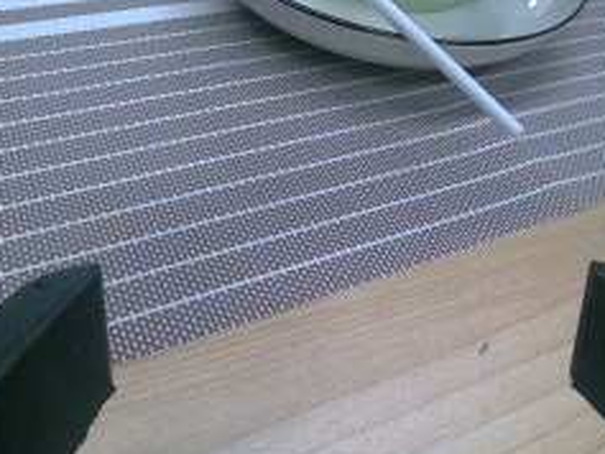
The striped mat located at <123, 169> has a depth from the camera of 7 inches.
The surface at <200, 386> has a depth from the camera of 6 inches.
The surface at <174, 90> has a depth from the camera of 8 inches.
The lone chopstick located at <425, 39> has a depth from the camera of 7 inches.
